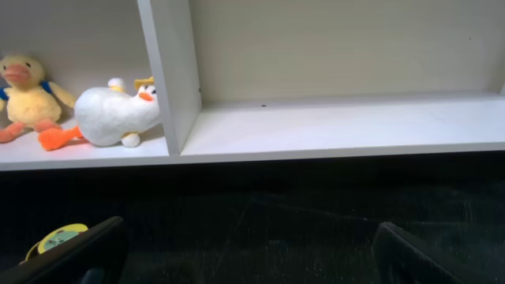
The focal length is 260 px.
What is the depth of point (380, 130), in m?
0.343
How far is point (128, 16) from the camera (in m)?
0.385
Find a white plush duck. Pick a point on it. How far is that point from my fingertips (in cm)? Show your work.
Where the fingertips would meet: pixel (251, 223), depth ≈ 9.9 cm
White plush duck: pixel (114, 114), depth ≈ 31.6 cm
Ahead = object depth - fingertip depth = 31.6 - 9.9 = 21.7 cm
Right of the fingertips ≈ -16.8 cm
Down from the fingertips ≈ -6.7 cm
Distance = √(ahead² + right² + down²) = √(21.7² + (-16.8)² + (-6.7)²) = 28.2 cm
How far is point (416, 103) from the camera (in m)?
0.421
